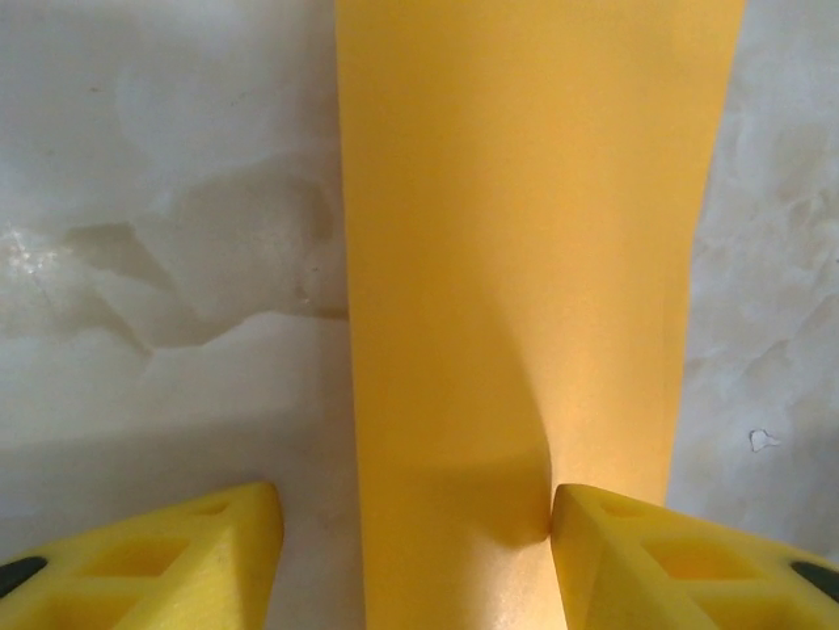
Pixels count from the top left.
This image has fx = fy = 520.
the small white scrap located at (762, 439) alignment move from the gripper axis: 10.6 centimetres right; 2.9 centimetres down
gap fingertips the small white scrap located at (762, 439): 12.3 centimetres
